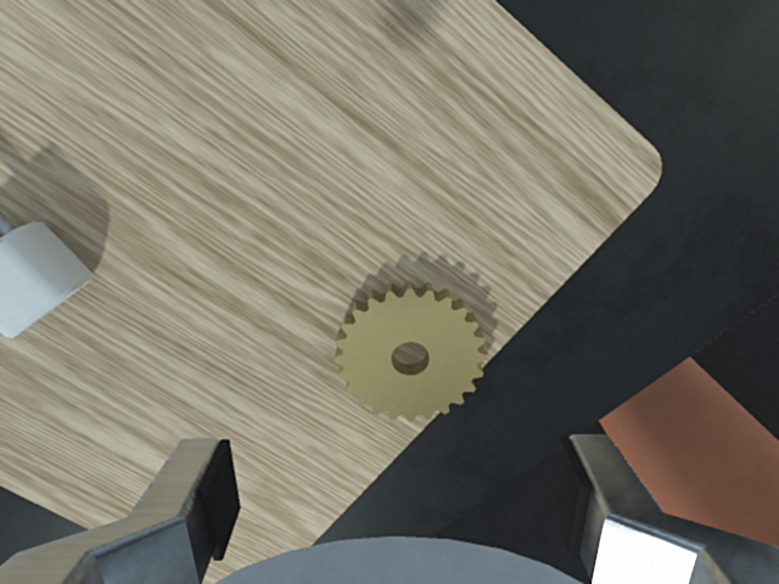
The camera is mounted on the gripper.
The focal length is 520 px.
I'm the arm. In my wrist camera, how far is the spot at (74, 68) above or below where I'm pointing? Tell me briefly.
Go 8.5 centimeters up.
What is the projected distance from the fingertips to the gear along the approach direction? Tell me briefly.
Around 6.9 centimeters to go.
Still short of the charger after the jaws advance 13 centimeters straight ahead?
no
